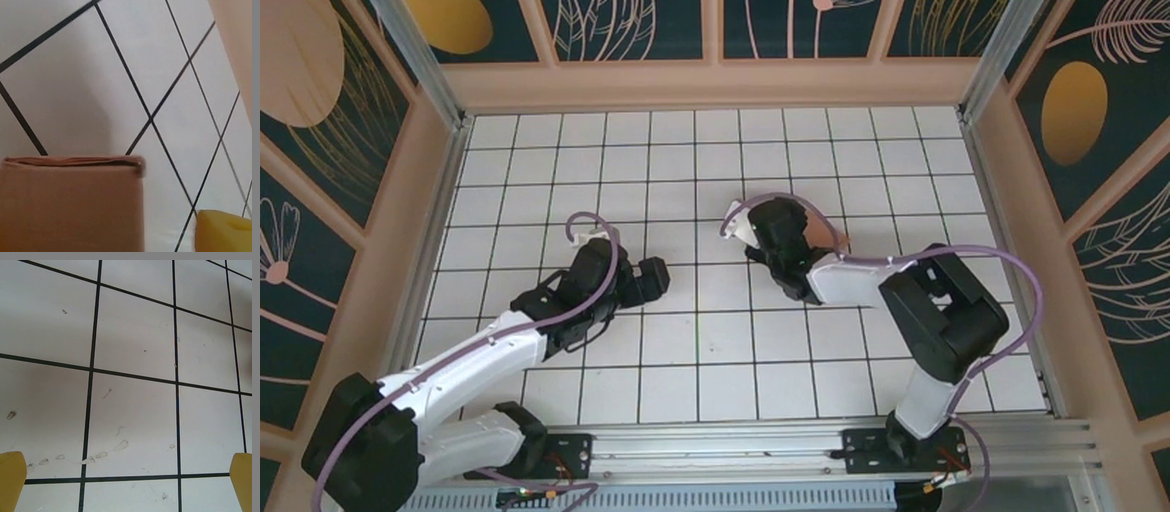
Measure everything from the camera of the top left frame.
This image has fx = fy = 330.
* **depth to the spot at x=57, y=89:** 18.4 cm
* **depth to the spot at x=89, y=24:** 21.1 cm
* **depth to the paper box at x=67, y=234:** 8.5 cm
* **depth to the spot at x=198, y=11:** 35.8 cm
* **depth to the spot at x=60, y=198:** 8.5 cm
* **depth to the spot at x=77, y=132:** 19.5 cm
* **which farther the spot at x=20, y=203 vs the spot at x=160, y=207:** the spot at x=160, y=207
